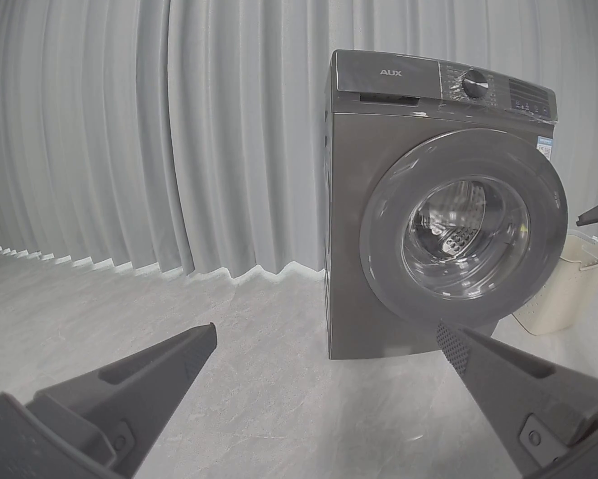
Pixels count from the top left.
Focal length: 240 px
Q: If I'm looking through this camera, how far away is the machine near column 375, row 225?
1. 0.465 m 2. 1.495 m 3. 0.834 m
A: 1.
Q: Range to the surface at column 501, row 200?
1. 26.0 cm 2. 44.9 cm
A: 2.
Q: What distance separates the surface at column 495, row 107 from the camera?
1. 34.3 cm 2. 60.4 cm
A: 1.
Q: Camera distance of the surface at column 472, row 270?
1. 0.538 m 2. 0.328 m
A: 1.
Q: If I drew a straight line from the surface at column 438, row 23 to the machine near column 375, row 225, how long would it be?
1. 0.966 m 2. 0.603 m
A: 1.
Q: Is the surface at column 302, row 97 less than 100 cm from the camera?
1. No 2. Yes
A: 2.
